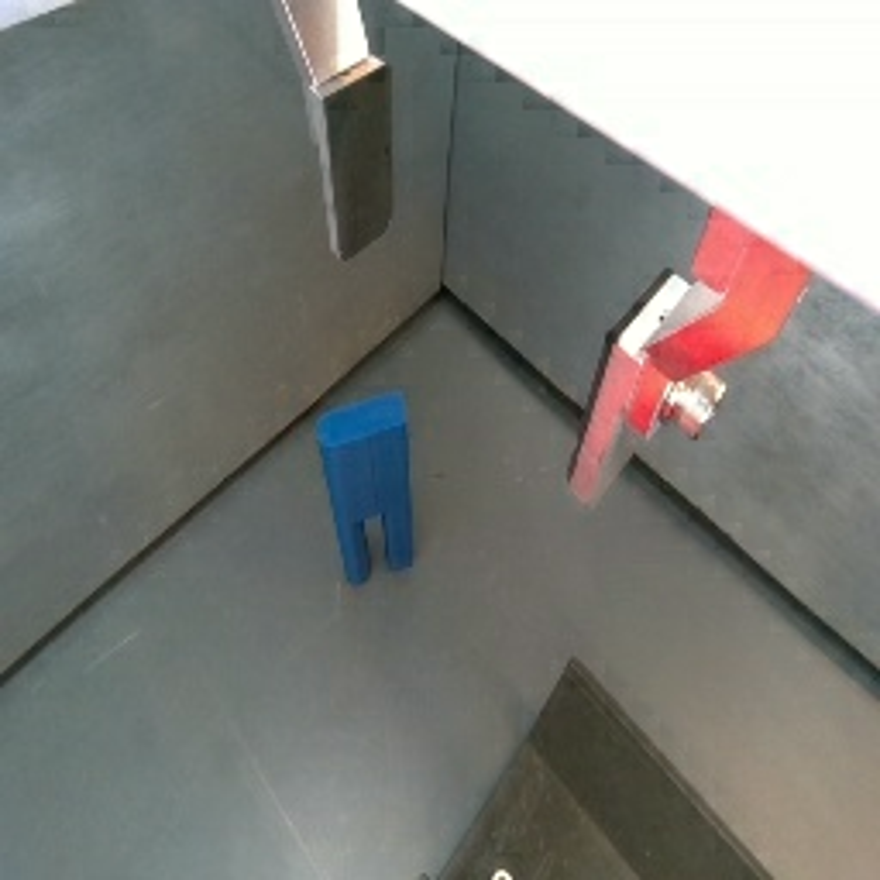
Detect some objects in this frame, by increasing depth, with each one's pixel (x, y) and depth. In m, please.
- blue plastic block: [362, 445]; 0.237 m
- dark metal tray: [586, 795]; 0.249 m

